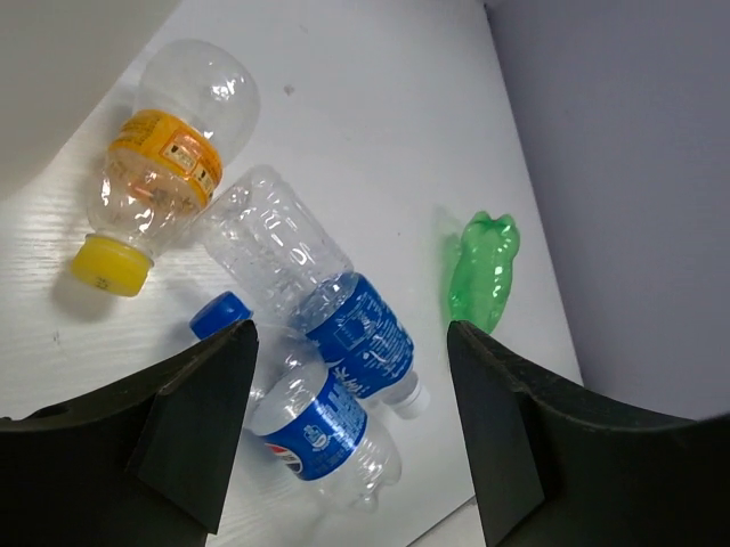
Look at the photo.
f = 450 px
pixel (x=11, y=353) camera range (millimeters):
201
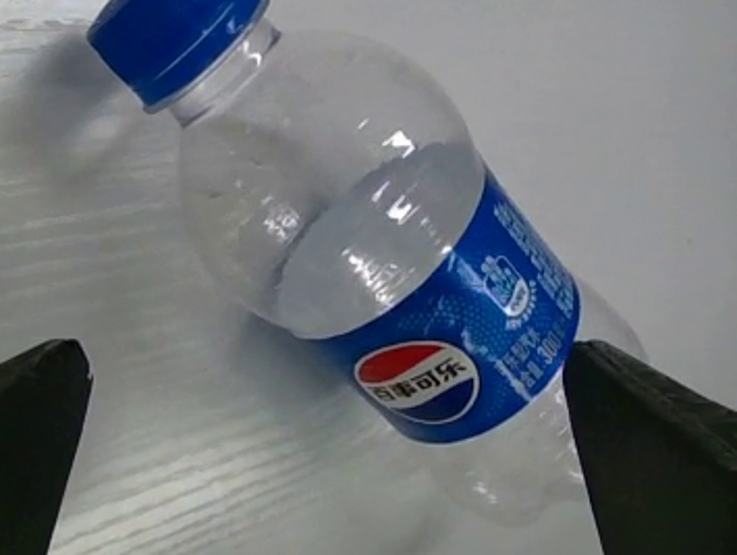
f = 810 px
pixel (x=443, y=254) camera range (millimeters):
155
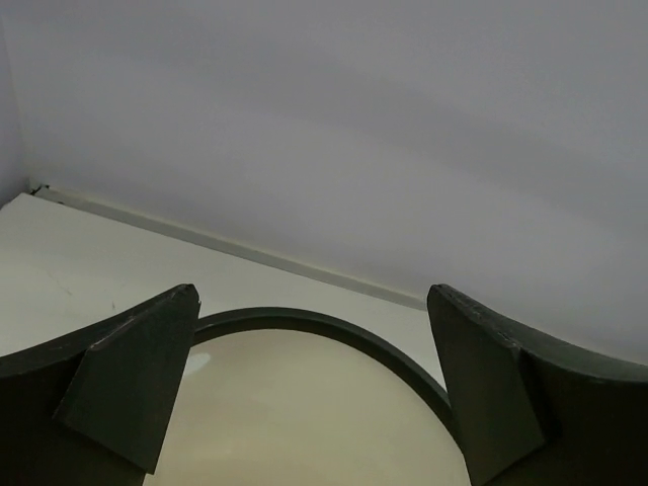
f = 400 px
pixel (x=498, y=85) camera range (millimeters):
449
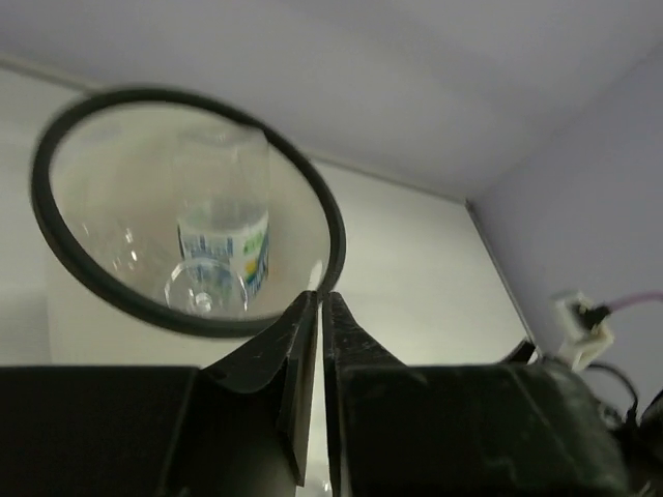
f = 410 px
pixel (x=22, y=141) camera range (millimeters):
475
